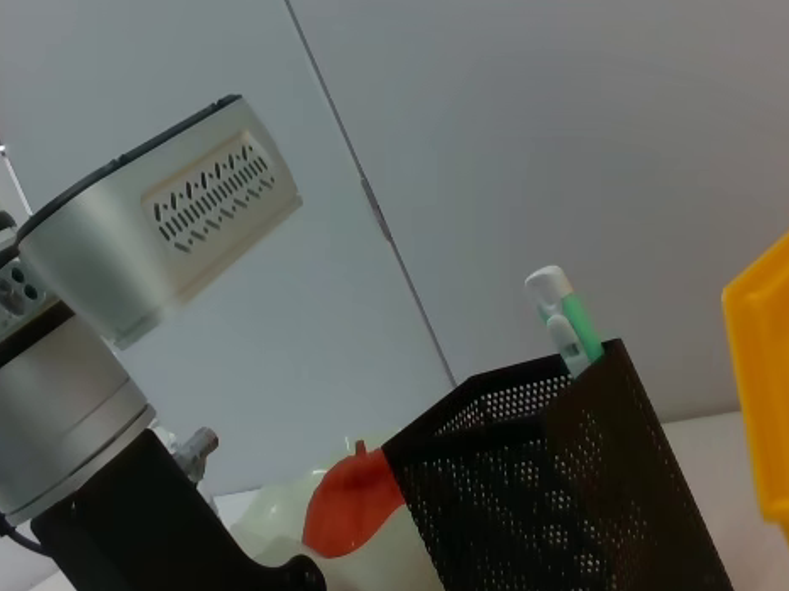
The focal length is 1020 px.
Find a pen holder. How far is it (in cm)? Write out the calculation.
Position in the image: (549, 507)
Edge pixels: (440, 577), (681, 470)
Size in pixels = √((681 − 440)² + (577 − 470)²) = 264 px
True size ≈ 9.8 cm
Depth = focal length × true size ÷ size in pixels = 1020 × 9.8 ÷ 264 = 37.9 cm
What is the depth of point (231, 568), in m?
0.377
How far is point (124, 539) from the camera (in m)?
0.358
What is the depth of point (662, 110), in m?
0.584
